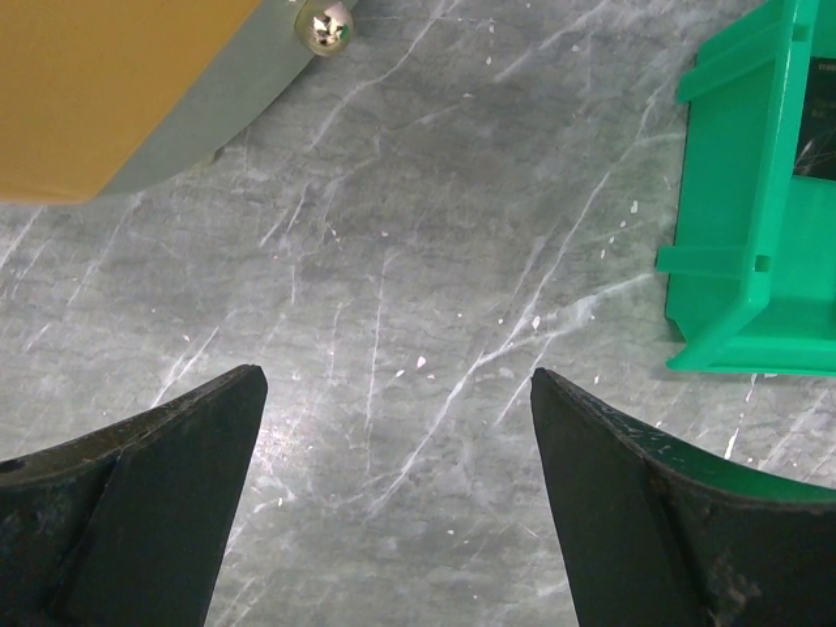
Q1. If you want to line up with the green bin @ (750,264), is it a left or a right move?
A1. From what I can see, right.

Q2. Along the approach direction, how far must the gripper still advance to reach the green bin?
A2. 0.070 m ahead.

